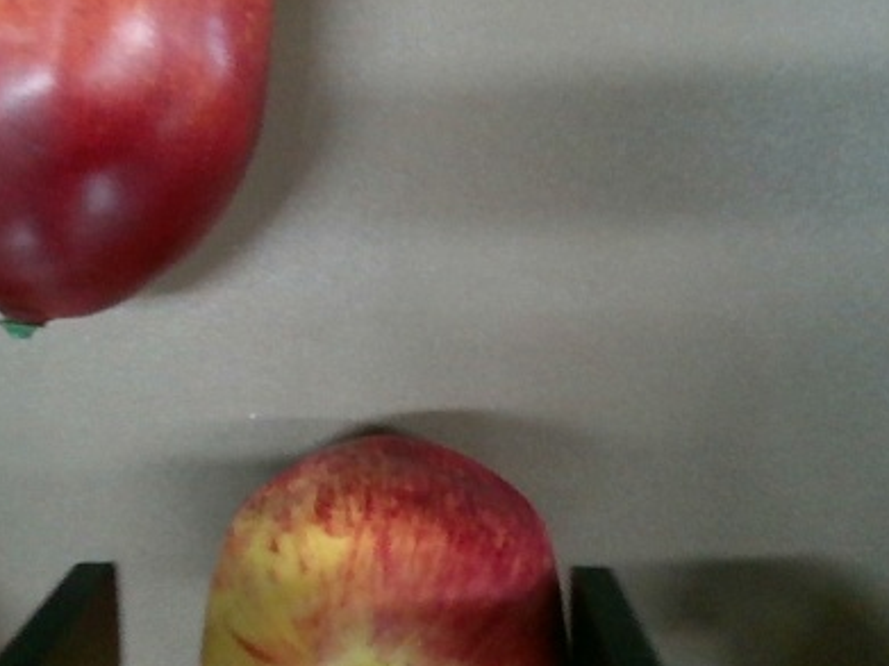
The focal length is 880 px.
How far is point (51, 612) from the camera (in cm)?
13.4
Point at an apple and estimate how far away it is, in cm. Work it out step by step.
Position in the image: (383, 662)
Opposite edges: (203, 630), (562, 630)
Size in pixels = 562 - 203 = 359 px
Physical size ~ 5.9 cm
Distance from the camera = focal length * physical size / size in pixels = 880 * 5.9 / 359 = 14.5 cm
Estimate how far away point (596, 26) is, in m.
0.181
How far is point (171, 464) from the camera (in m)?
0.199
